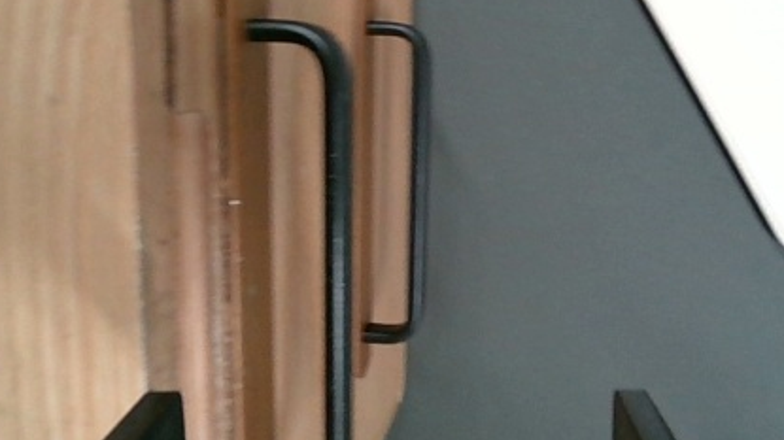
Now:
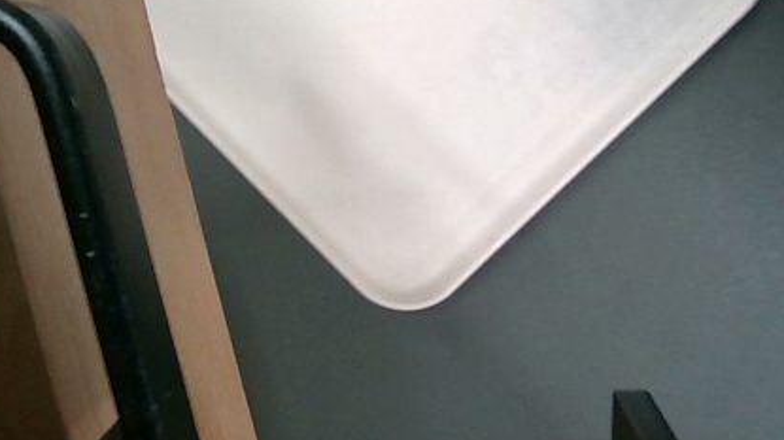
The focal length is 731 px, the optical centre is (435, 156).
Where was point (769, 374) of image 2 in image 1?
out of view
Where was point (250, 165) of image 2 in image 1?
[712, 113]
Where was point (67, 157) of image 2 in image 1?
moved
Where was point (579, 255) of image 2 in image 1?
out of view
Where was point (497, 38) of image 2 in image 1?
out of view
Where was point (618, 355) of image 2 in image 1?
out of view
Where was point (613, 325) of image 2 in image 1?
out of view
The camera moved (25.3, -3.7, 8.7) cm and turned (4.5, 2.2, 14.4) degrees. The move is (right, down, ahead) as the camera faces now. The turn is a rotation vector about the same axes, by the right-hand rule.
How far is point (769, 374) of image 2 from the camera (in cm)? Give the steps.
Same point in image 1: out of view, so can't triangulate
Estimated depth ≈ 37.7 cm
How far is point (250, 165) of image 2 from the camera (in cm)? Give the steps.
Same point in image 1: (712, 113)
Lens distortion: small
With the camera's turn undone = (712, 113) rotated by (-4.5, -2.2, -14.4) degrees = (667, 107)
Shift in x = 667 - 250 = 417 px
Pixels from centre = 667 - 435 = 232 px
Depth = (focal length · move right - pixels from centre · move ahead) / shift = (731 · 25.3 - 232 · 8.7) / 417 = (18494.3 - 2018.4) / 417 = 16475.9 / 417 = 39.5 cm
